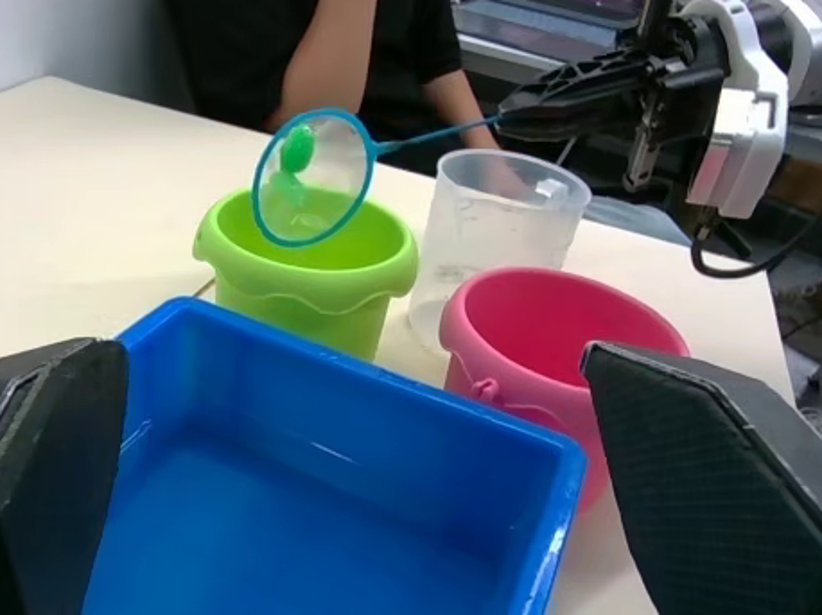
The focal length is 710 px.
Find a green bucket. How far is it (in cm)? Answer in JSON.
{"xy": [329, 291], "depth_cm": 33.7}
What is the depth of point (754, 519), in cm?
6.4
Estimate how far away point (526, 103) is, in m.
0.344
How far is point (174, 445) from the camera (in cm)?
34.3
